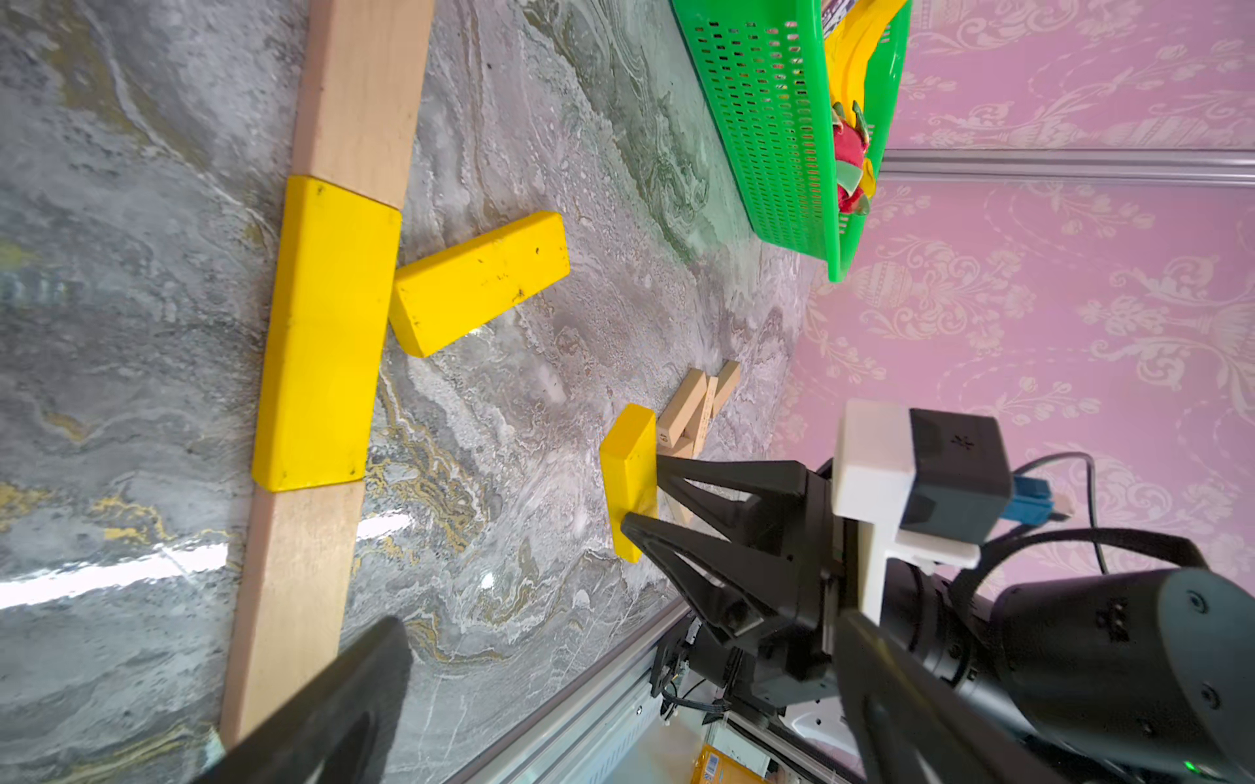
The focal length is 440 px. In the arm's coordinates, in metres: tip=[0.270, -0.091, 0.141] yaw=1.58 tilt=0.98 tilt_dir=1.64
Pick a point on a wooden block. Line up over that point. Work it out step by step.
Wooden block: pixel (302, 524)
Spot straight below the gripper: (349, 460)
Error right in the image ≈ -0.019 m
Error up in the image ≈ -0.013 m
Image right, in the arm's axes = (cos(yaw), sin(yaw)) = (cos(1.58), sin(1.58)) = (-0.009, 1.000)
Image up, in the arm's axes = (-sin(yaw), cos(yaw)) = (-1.000, -0.009)
Move = error right × image right + error up × image up = -0.019 × (-0.009, 1.000) + (-0.013) × (-1.000, -0.009) = (0.013, -0.019) m
New position = tip + move = (0.270, -0.091) + (0.013, -0.019) = (0.283, -0.110) m
Length of the move = √(0.013² + (-0.019)²) = 0.023 m
Lined up before moving (within 0.02 m)? 0.023 ≥ 0.02, so no
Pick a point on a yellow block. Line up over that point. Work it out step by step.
Yellow block: pixel (455, 289)
Spot straight below the gripper: (349, 460)
Error right in the image ≈ 0.051 m
Error up in the image ≈ 0.048 m
Image right, in the arm's axes = (cos(yaw), sin(yaw)) = (cos(1.58), sin(1.58)) = (-0.009, 1.000)
Image up, in the arm's axes = (-sin(yaw), cos(yaw)) = (-1.000, -0.009)
Move = error right × image right + error up × image up = 0.051 × (-0.009, 1.000) + 0.048 × (-1.000, -0.009) = (-0.048, 0.051) m
New position = tip + move = (0.270, -0.091) + (-0.048, 0.051) = (0.222, -0.040) m
Length of the move = √((-0.048)² + 0.051²) = 0.070 m
Lined up before moving (within 0.02 m)? 0.070 ≥ 0.02, so no
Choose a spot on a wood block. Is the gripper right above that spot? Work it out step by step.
Wood block: pixel (629, 458)
Spot straight below the gripper: (349, 460)
Error right in the image ≈ 0.083 m
Error up in the image ≈ -0.021 m
Image right, in the arm's axes = (cos(yaw), sin(yaw)) = (cos(1.58), sin(1.58)) = (-0.009, 1.000)
Image up, in the arm's axes = (-sin(yaw), cos(yaw)) = (-1.000, -0.009)
Move = error right × image right + error up × image up = 0.083 × (-0.009, 1.000) + (-0.021) × (-1.000, -0.009) = (0.020, 0.083) m
New position = tip + move = (0.270, -0.091) + (0.020, 0.083) = (0.290, -0.008) m
Length of the move = √(0.020² + 0.083²) = 0.085 m
Lined up (within 0.02 m)? 0.085 ≥ 0.02, so no
